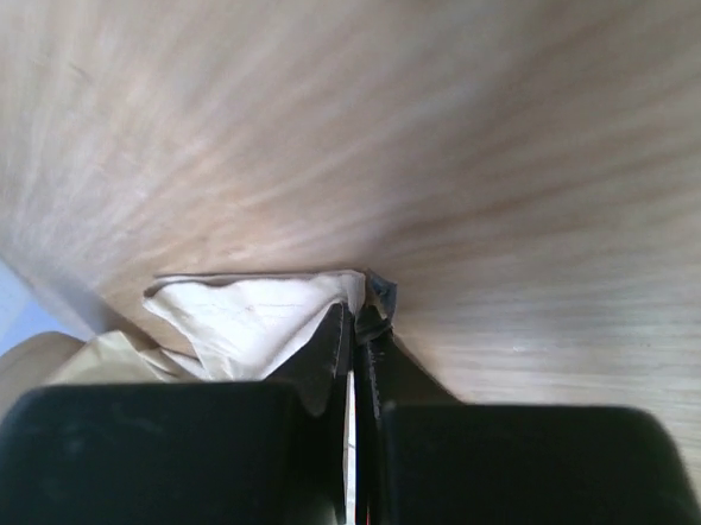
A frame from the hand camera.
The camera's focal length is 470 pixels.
**Question:** For my depth test, please say which of pixel column 409, row 255 and pixel column 67, row 318 is the farther object.
**Answer:** Pixel column 67, row 318 is more distant.

**Question:** What depth would a depth sensor at the camera report for pixel column 352, row 46?
**Answer:** Pixel column 352, row 46 sits about 88 mm away.

**Question:** Depth of pixel column 465, row 316 from the viewer?
**Answer:** Pixel column 465, row 316 sits about 127 mm away.

